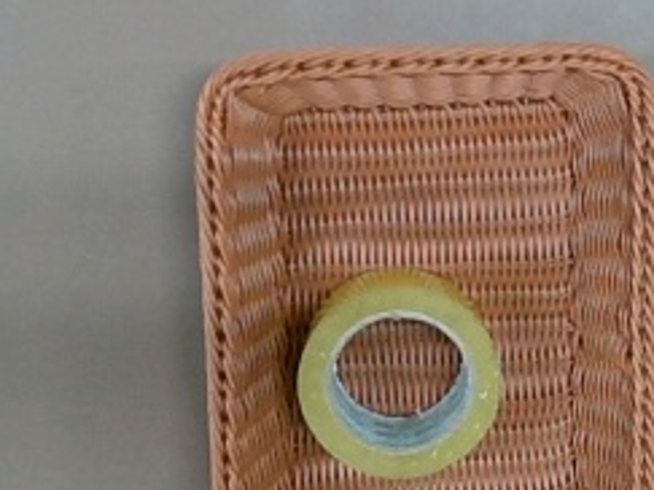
Q1. When carrying the basket seen at column 488, row 168 past obstacles, does the arm need less clearance than with the tape seen at column 410, row 445?
A1. no

Q2. Before grasping, the arm should get the basket seen at column 488, row 168 into the image centre. Should the camera yaw right or left?
A2. right

Q3. Would someone be mistaken to describe the basket seen at column 488, row 168 as smaller than the tape seen at column 410, row 445?
A3. yes

